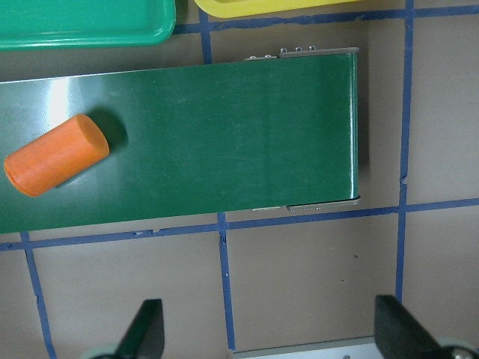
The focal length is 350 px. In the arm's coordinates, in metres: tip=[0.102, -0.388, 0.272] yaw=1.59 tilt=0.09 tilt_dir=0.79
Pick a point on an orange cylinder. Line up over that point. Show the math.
Orange cylinder: at (75, 145)
Spot straight below the gripper: (240, 200)
Gap right in the image: about -0.154 m
Gap up in the image: about 0.065 m
Image right, in the arm's axes = (cos(yaw), sin(yaw)) = (cos(1.59), sin(1.59)) = (-0.019, 1.000)
Image up, in the arm's axes = (-sin(yaw), cos(yaw)) = (-1.000, -0.019)
Move = gap right * image right + gap up * image up = -0.154 * (-0.019, 1.000) + 0.065 * (-1.000, -0.019) = (-0.062, -0.155) m
New position = tip + move = (0.102, -0.388) + (-0.062, -0.155) = (0.040, -0.543) m
Distance to move = sqrt((-0.062)^2 + (-0.155)^2) = 0.167 m
Lined up to begin with (within 0.02 m)? 0.167 >= 0.02, so no
